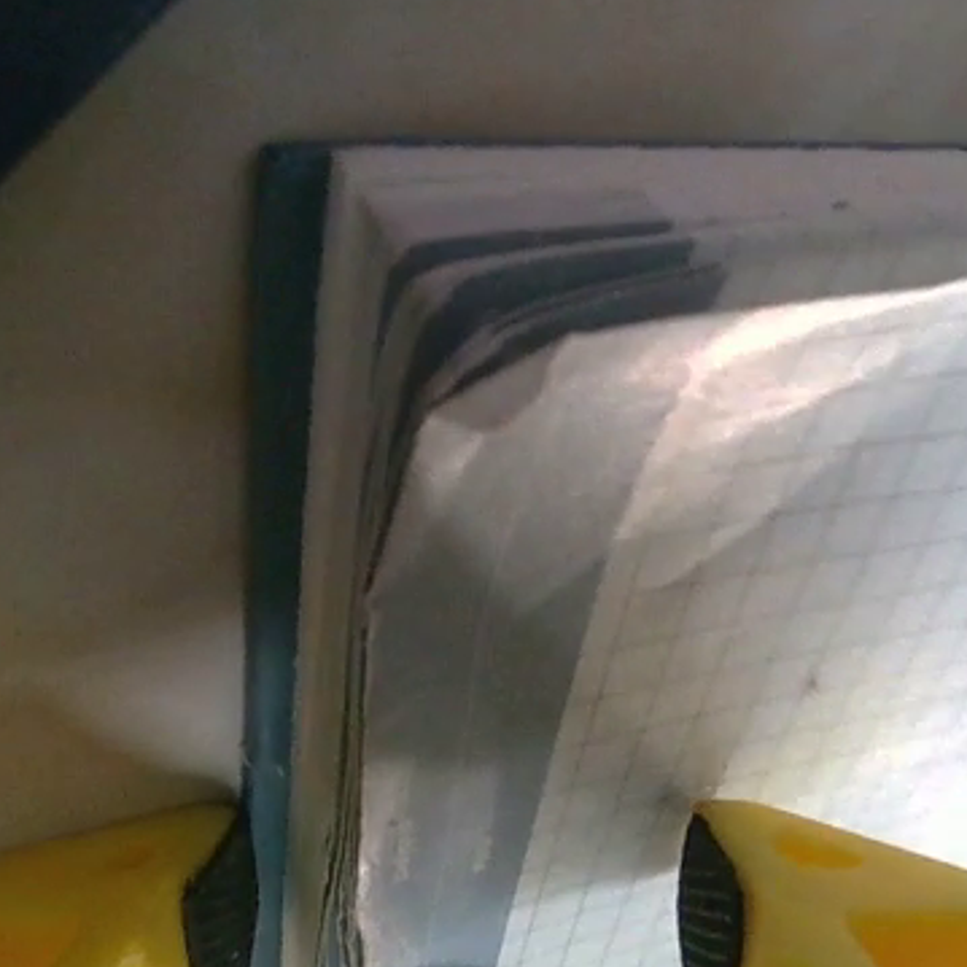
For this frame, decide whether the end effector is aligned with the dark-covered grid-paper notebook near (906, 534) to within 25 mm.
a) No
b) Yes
a)
